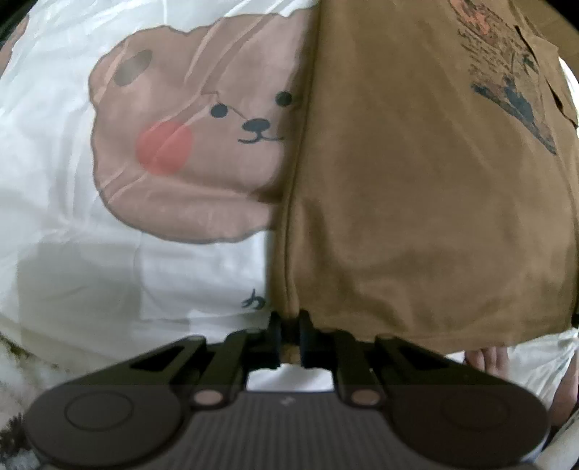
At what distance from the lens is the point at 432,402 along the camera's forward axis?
0.050 metres

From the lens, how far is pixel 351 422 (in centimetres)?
4.7

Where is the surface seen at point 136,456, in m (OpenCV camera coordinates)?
(-0.029, 0.039, 0.033)

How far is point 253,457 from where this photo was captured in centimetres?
3.9

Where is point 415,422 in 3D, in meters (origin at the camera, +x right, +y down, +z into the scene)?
(0.028, 0.037, 0.045)

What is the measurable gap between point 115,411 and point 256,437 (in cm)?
3.4

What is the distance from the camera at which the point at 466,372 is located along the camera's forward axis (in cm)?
5.9

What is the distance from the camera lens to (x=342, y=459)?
38 mm

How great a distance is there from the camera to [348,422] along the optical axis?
4.8cm

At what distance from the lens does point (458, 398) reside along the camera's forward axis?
0.160ft

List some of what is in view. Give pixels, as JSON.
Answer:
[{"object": "brown T-shirt", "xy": [416, 181]}, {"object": "bear-print sheet", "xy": [72, 145]}]

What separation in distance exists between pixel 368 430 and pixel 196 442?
3.5 centimetres

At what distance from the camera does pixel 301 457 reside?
3.9 cm
